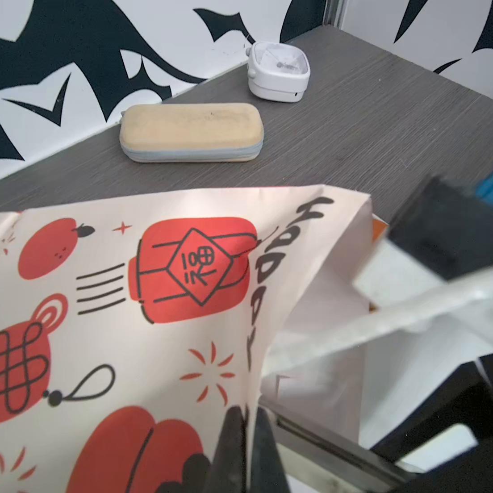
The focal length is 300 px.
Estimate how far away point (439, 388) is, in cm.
14.4
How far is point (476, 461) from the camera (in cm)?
10.2
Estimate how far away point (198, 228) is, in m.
0.18
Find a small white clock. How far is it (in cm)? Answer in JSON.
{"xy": [278, 68], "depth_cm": 44.4}
